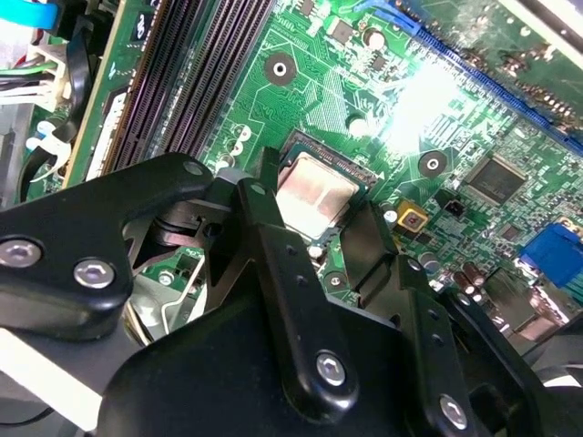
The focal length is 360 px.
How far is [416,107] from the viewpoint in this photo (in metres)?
0.14

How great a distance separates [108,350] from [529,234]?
18.3 cm

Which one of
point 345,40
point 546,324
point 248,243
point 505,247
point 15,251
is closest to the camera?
point 15,251

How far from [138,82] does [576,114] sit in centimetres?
14.4

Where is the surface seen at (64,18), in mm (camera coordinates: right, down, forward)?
(-72, -63, 113)

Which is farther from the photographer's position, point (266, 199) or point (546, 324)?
point (546, 324)

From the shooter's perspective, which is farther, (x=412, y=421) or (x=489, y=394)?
(x=489, y=394)

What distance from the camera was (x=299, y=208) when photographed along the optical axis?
0.16m

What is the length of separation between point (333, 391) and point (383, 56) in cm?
12.0

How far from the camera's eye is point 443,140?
150mm

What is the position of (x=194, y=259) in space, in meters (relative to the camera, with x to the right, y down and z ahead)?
(-0.048, 0.022, 0.181)

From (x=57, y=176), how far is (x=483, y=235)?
199 mm

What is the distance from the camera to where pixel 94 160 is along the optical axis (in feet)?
0.43

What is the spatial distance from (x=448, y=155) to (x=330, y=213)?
0.185ft

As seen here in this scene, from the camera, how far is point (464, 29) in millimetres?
91

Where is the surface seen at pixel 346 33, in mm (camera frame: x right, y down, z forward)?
(21, -67, 132)

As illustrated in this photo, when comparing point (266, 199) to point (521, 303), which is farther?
point (521, 303)

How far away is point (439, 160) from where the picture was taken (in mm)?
155

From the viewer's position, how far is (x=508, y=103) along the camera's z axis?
141 millimetres

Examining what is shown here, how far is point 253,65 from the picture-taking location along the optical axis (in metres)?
0.14

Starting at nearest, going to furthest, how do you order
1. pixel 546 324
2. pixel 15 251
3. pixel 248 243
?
pixel 15 251
pixel 248 243
pixel 546 324

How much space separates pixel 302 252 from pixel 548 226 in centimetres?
14.2

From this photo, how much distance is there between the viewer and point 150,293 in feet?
0.63
